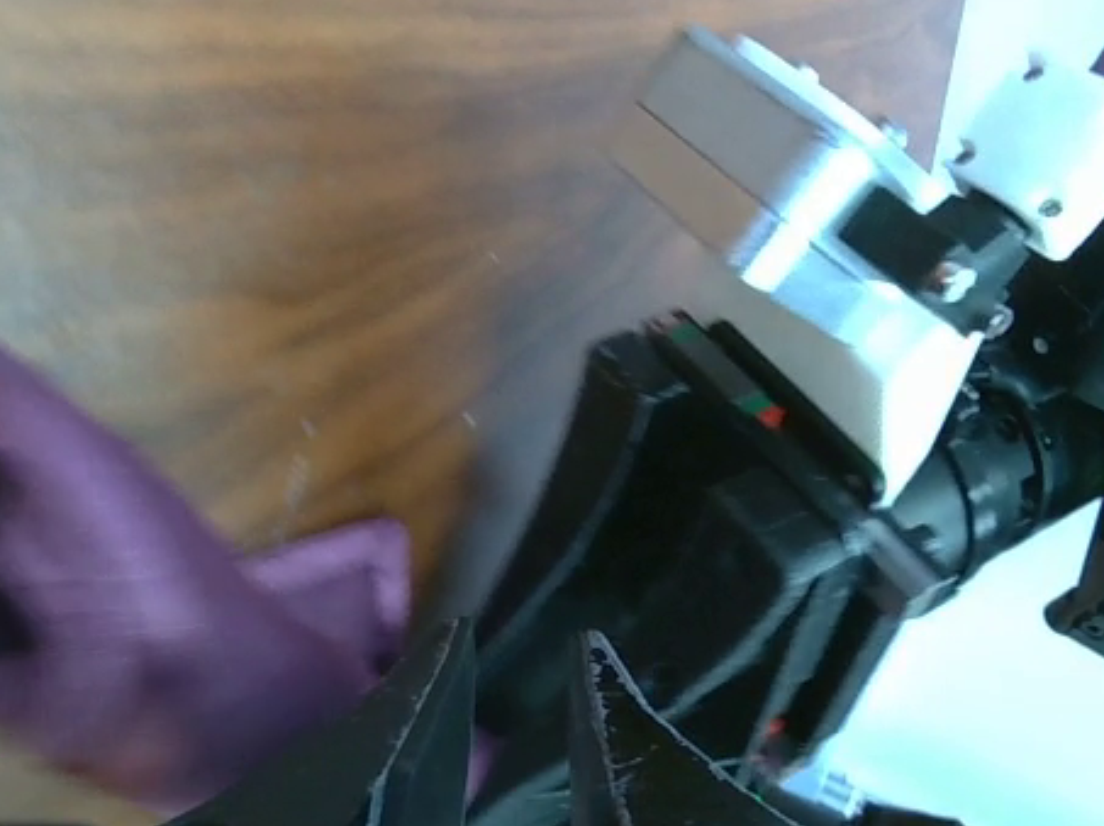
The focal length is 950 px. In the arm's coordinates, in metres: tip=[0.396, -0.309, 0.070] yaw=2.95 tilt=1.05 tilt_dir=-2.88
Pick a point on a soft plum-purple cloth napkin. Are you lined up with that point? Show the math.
Soft plum-purple cloth napkin: pixel (45, 576)
Spot straight below the gripper: (261, 543)
Gap right in the image ≈ -0.053 m
Gap up in the image ≈ 0.030 m (measured parallel to the ground, though from here the point appears below the landing spot)
Image right, in the arm's axes = (cos(yaw), sin(yaw)) = (cos(2.95), sin(2.95)) = (-0.982, 0.190)
Image up, in the arm's axes = (-sin(yaw), cos(yaw)) = (-0.190, -0.982)
Move = gap right × image right + gap up × image up = -0.053 × (-0.982, 0.190) + 0.030 × (-0.190, -0.982) = (0.046, -0.040) m
New position = tip + move = (0.396, -0.309) + (0.046, -0.040) = (0.442, -0.349) m
Distance to move = √(0.046² + (-0.040)²) = 0.061 m
Lined up (within 0.02 m)? 0.061 ≥ 0.02, so no
